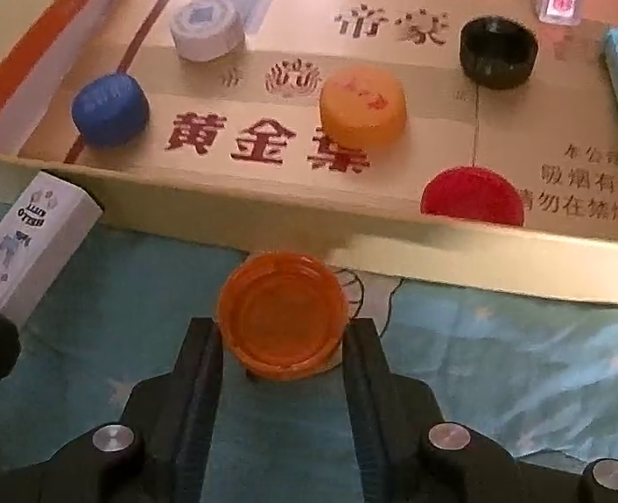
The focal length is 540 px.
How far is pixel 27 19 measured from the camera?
26.2 cm

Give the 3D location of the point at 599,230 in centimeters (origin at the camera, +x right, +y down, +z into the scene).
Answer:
(9.2, -0.5, 15.4)

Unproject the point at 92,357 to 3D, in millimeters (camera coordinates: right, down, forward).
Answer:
(-65, 33, 153)

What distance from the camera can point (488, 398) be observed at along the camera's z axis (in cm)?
13.4

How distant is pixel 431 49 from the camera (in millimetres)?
199

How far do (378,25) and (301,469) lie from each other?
0.170 meters

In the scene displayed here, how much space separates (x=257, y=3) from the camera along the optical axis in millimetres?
224

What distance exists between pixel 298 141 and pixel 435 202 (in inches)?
2.27

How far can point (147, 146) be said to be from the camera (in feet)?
0.635

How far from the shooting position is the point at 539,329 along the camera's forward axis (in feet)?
0.464

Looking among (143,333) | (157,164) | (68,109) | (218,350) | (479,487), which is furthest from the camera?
(68,109)

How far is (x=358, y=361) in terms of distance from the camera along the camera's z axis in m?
0.107

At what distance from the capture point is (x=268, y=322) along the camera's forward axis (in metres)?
0.127

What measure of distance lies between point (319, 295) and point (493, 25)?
13.3 cm

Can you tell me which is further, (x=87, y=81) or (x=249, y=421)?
(x=87, y=81)

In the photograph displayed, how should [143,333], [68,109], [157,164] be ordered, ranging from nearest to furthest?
[143,333]
[157,164]
[68,109]

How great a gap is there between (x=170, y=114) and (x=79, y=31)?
81mm

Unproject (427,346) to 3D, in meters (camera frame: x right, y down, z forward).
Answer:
(0.032, 0.026, 0.144)

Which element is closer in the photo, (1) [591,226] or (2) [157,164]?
(1) [591,226]

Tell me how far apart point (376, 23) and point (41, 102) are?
0.150 m

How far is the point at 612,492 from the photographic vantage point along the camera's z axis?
2.62 inches

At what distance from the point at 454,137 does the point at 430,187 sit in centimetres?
3.4

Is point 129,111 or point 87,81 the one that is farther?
point 87,81
